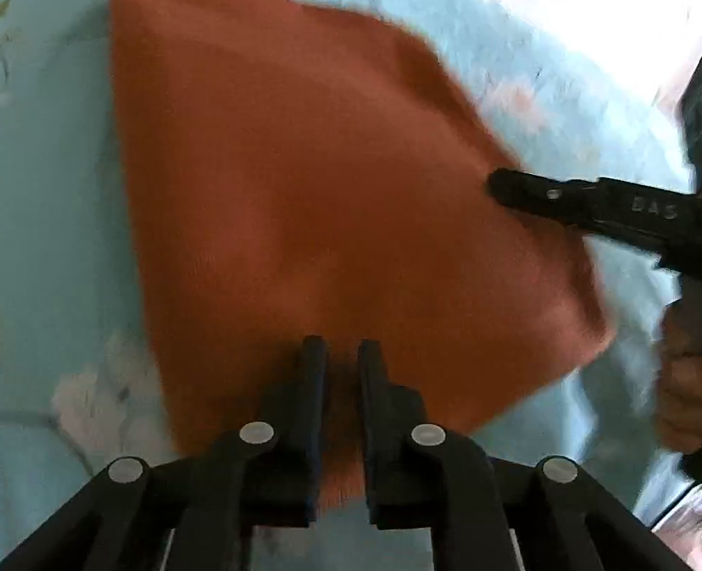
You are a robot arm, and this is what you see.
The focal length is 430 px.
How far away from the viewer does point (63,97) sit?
~17 cm.
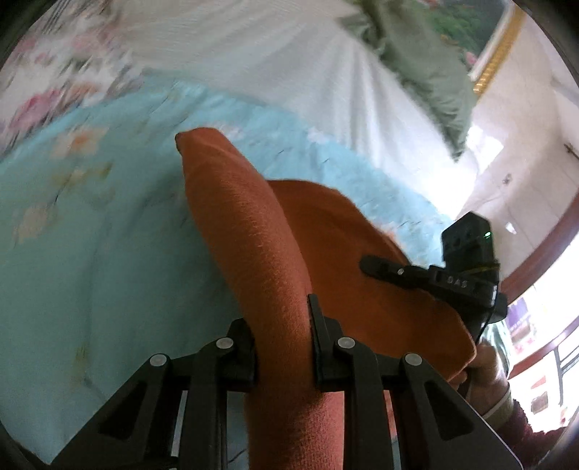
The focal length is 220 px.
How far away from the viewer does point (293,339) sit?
~8 cm.
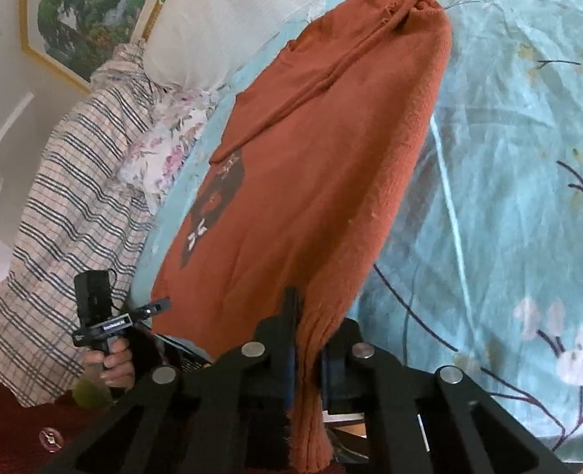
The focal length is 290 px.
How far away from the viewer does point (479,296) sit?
~8 cm.
